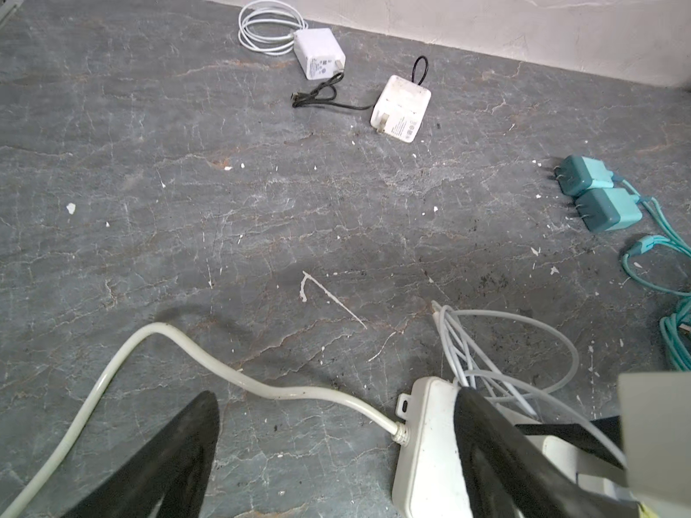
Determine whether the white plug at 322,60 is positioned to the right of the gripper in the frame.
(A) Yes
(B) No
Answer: (B)
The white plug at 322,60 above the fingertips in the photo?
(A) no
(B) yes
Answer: (B)
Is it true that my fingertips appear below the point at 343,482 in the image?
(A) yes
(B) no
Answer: (B)
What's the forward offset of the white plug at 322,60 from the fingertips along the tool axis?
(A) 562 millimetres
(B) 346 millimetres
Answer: (B)
